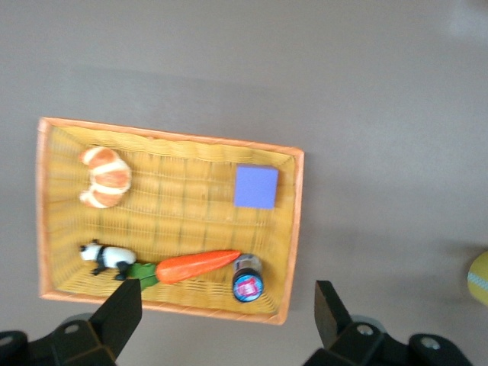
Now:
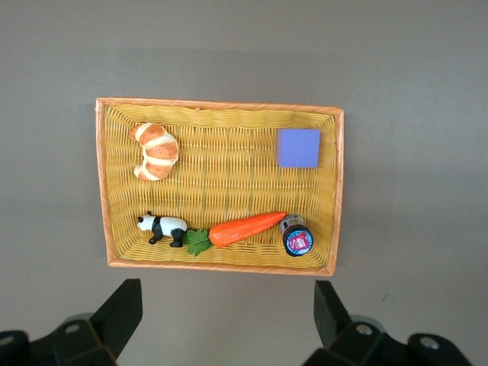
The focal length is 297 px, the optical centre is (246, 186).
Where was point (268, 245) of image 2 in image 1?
[221, 284]
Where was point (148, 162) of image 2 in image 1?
[95, 189]
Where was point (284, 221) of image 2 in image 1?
[238, 261]
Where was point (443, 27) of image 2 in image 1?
[411, 74]
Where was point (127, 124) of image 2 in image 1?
[77, 146]
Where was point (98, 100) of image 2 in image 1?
[44, 119]
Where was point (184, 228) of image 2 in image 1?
[132, 260]
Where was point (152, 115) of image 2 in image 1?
[104, 139]
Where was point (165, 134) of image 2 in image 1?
[116, 160]
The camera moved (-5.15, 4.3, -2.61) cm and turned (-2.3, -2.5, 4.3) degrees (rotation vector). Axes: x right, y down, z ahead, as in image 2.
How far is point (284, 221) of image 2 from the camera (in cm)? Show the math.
Same point in image 1: (238, 261)
Lens distortion: small
With the camera's turn undone = (238, 261) rotated by (2.3, 2.5, -4.3) degrees = (256, 248)
Shift in x = 256 - 284 = -28 px
Pixels from centre = 256 - 246 = 10 px
Depth = (focal length * move right - pixels from centre * move ahead) / shift = (297 * (-5.15) - 10 * (-2.61)) / (-28) = (-1529.55 - (-26.1)) / (-28) = -1503.45 / (-28) = 53.7 cm
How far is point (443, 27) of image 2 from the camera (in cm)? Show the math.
Same point in image 1: (411, 74)
Lens distortion: small
With the camera's turn undone = (411, 74) rotated by (2.3, 2.5, -4.3) degrees = (422, 44)
Shift in x = 422 - 443 = -21 px
Pixels from centre = 422 - 246 = 176 px
Depth = (focal length * move right - pixels from centre * move ahead) / shift = (297 * (-5.15) - 176 * (-2.61)) / (-21) = (-1529.55 - (-459.36)) / (-21) = -1070.19 / (-21) = 51.0 cm
